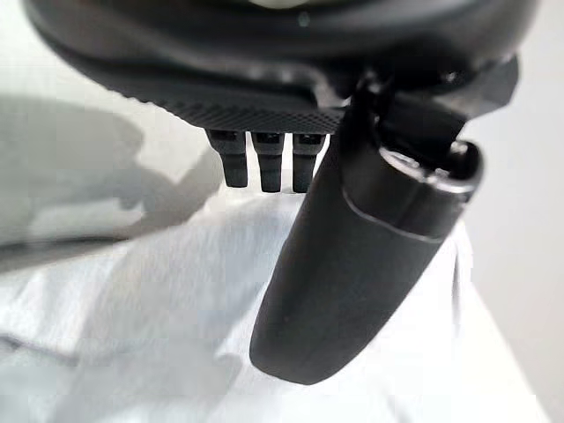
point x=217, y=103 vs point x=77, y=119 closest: Point x=217, y=103
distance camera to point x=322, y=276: 0.064 m
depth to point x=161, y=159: 0.200 m
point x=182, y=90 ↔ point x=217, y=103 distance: 0.008 m
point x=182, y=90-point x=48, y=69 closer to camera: Point x=182, y=90
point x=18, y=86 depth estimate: 0.119 m
